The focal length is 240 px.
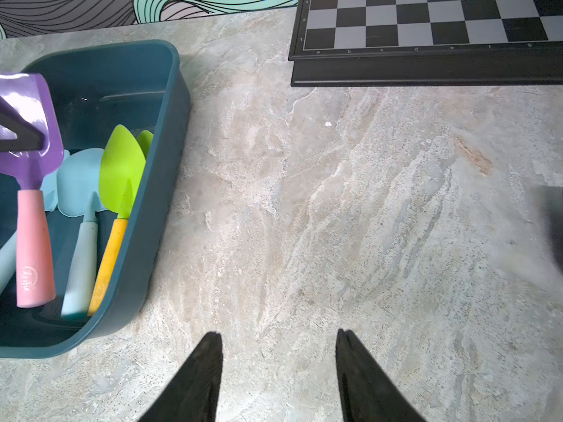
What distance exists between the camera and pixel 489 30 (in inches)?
12.31

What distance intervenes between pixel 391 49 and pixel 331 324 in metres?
0.324

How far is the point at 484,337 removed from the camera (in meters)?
0.219

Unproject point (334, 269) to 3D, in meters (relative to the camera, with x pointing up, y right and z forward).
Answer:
(-0.056, 0.054, 0.249)

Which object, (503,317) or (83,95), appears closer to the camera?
(503,317)

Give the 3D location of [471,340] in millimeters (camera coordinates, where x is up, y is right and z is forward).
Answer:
(-108, 168, 218)

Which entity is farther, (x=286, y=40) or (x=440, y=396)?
(x=286, y=40)

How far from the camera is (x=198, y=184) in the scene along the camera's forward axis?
29.9 centimetres

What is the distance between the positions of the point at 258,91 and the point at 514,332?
1.245ft

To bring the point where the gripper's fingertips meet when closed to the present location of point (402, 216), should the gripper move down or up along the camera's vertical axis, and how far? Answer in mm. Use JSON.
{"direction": "up", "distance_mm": 45}

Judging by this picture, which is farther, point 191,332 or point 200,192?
point 200,192

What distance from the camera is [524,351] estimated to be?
0.213 m

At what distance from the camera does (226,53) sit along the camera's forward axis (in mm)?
386

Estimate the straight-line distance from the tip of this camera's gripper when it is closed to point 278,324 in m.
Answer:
0.150

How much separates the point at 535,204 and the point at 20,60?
86.2 centimetres

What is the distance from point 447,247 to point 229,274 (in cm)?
22.6

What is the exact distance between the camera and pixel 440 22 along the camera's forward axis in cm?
32.5

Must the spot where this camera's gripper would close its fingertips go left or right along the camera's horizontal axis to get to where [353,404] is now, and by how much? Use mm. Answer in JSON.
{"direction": "right", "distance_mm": 27}

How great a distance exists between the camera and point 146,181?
8.85 inches

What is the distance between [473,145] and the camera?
0.948 feet

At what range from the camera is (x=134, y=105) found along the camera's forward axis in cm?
35.4

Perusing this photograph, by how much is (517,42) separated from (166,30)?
1.747 feet

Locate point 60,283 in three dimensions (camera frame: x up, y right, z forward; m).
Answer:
(-0.078, -0.258, 0.264)

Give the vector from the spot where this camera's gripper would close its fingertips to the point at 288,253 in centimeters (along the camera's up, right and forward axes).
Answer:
(0.8, 1.0, 16.3)

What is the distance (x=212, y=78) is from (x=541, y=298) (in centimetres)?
46.0
